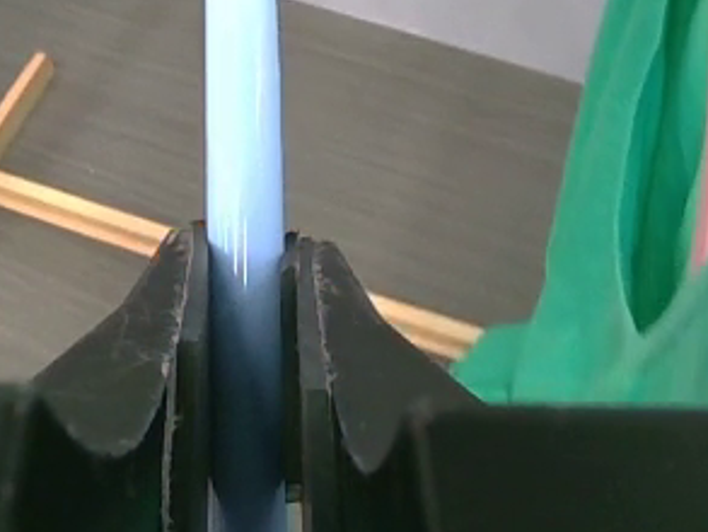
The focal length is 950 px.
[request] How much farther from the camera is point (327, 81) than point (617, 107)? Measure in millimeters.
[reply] 342 millimetres.
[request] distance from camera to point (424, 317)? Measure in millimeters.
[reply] 638 millimetres.
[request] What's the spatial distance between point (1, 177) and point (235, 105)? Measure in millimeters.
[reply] 624 millimetres.
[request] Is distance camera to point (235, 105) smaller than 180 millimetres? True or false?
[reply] True.
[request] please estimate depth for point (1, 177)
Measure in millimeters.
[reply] 707 millimetres.
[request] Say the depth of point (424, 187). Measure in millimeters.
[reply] 729 millimetres.
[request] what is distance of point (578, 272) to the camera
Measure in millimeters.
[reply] 519 millimetres.
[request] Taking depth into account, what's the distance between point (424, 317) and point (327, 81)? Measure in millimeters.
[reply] 246 millimetres.
